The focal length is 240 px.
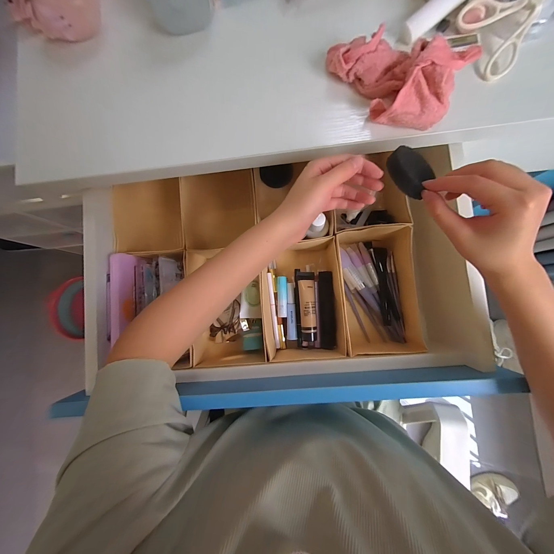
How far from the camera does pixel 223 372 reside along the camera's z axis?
0.356 meters

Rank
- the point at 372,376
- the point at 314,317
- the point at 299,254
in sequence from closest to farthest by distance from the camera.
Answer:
the point at 372,376
the point at 314,317
the point at 299,254

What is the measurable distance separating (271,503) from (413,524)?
107mm

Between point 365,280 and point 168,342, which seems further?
point 365,280

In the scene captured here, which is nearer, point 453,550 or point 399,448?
point 453,550

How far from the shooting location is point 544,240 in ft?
2.106

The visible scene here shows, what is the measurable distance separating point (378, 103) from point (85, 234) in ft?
1.370

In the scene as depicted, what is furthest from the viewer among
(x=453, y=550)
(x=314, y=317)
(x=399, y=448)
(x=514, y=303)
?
(x=314, y=317)

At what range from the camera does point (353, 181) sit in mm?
276

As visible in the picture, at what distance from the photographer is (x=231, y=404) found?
0.997ft

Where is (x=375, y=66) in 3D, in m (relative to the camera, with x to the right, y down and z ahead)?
(0.105, -0.225, 0.255)

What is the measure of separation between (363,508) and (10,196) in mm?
845

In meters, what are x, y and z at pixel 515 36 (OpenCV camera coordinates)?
(0.254, -0.256, 0.254)

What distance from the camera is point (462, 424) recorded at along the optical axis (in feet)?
1.322

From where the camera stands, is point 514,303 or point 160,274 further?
point 160,274

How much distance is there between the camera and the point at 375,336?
414 millimetres

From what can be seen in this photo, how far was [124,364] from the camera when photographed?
232mm

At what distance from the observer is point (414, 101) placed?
252 millimetres

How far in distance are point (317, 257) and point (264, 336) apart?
17.2 cm

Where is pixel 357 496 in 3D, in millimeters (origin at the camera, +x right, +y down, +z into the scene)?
(67, 183, 198)

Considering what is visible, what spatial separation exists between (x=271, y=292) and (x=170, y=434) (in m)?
0.237

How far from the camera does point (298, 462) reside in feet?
0.741

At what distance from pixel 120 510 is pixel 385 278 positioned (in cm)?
41.0
